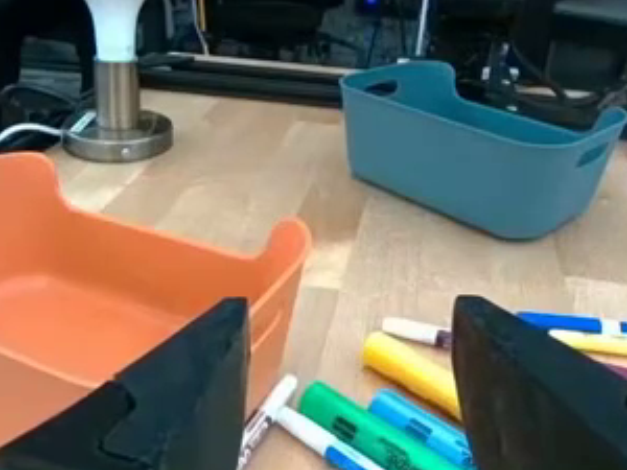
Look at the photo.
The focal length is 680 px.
Camera-to-point (416, 249) range in cm? Just the number.

47.7

Quick one: how much further out is point (314, 239) than point (42, 435) in cm? Just the number.

41.8

is point (304, 324) further away than 16 cm from cam

yep

Q: distance between point (416, 249) and point (42, 435) in cm? Just the number.

42.6

Where along the depth axis is point (462, 57), counting from the camera in cm? Just the number.

68.2

Depth of point (354, 243) from the viewer in cm? Just the number.

47.8

